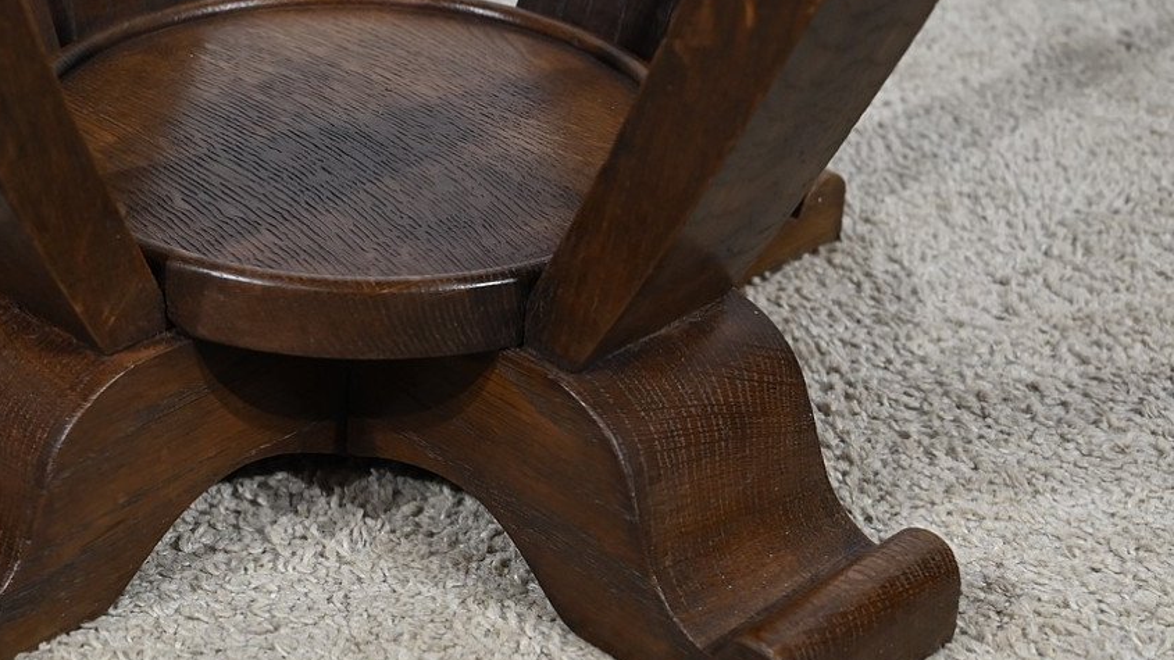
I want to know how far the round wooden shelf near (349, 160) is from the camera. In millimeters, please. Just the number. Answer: 1429
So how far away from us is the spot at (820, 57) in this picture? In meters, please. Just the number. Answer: 1.203
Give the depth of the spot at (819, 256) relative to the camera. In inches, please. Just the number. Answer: 68.7
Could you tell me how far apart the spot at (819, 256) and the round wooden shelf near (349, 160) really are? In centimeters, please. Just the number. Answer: 41.6
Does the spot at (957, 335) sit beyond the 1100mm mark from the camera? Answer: yes
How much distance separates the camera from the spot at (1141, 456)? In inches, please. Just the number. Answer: 60.3
